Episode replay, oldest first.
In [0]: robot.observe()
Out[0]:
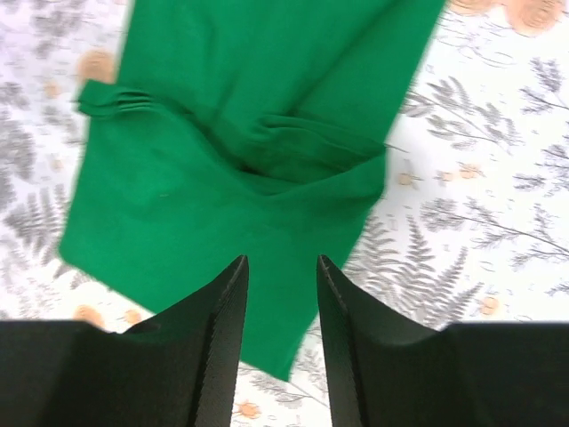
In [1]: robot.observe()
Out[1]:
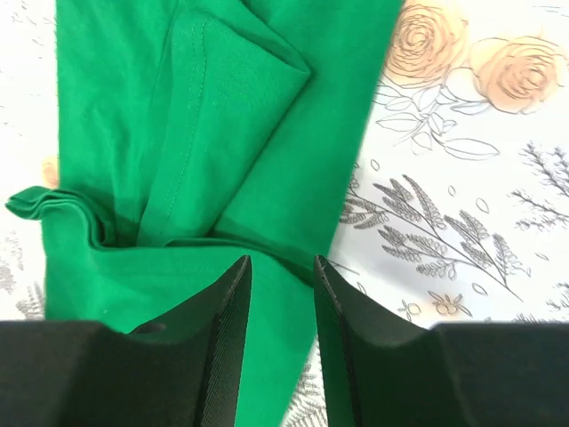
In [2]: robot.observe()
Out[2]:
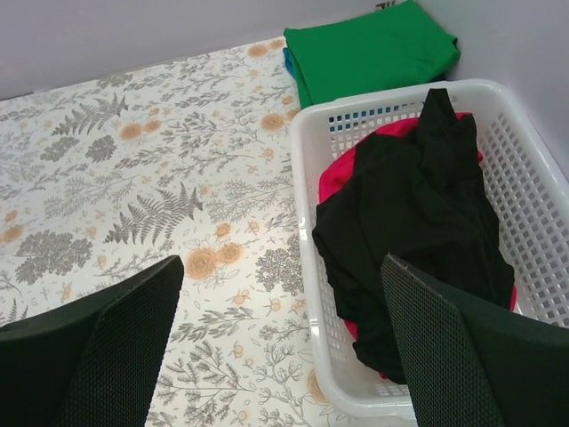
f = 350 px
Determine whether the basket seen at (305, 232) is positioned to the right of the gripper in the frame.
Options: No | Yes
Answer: Yes
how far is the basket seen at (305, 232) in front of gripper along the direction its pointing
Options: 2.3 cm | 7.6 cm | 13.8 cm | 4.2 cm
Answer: 13.8 cm
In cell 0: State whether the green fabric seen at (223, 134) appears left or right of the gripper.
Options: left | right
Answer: left
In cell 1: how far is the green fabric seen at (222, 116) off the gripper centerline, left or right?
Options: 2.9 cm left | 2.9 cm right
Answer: 2.9 cm left
